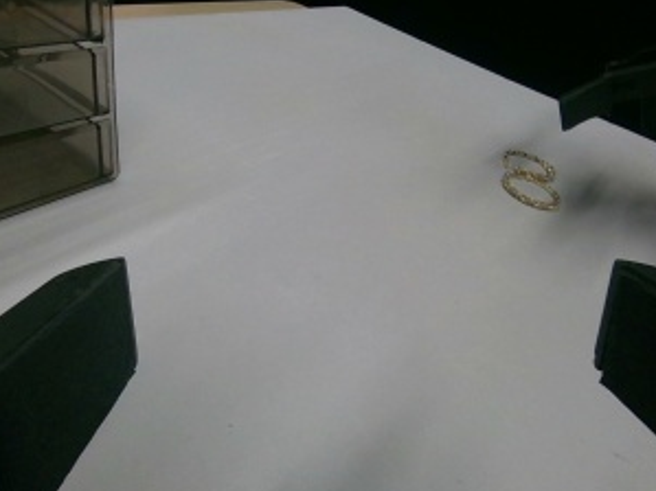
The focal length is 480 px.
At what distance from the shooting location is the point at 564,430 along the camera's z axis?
0.193 m

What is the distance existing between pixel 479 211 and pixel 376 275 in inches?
4.36

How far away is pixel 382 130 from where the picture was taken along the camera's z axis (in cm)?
37.0

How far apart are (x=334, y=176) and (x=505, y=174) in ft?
0.469

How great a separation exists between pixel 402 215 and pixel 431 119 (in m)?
0.161

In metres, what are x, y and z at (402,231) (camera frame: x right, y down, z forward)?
(0.043, -0.008, 0.273)

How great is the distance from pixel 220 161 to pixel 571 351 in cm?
21.5

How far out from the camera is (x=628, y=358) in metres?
0.080

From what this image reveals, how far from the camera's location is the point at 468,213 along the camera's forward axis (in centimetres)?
30.7

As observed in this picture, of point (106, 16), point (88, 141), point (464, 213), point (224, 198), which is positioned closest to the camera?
point (106, 16)

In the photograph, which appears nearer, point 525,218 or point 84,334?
point 84,334

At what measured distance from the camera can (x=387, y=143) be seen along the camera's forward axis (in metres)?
0.356

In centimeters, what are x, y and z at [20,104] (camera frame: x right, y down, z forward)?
(-12.2, -5.6, 18.6)

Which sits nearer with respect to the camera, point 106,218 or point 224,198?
point 106,218

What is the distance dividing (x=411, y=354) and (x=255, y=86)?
260 mm

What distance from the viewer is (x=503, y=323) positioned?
0.234 metres

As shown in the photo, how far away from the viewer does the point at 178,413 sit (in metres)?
0.160

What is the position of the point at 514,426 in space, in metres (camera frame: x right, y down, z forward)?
(0.074, 0.072, 0.189)

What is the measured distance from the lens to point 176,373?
17.1 centimetres

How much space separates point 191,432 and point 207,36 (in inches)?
14.94

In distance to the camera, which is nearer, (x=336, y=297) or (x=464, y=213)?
(x=336, y=297)

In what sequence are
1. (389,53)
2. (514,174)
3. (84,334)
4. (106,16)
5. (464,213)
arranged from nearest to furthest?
(84,334), (106,16), (464,213), (514,174), (389,53)

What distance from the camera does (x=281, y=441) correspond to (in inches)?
6.35
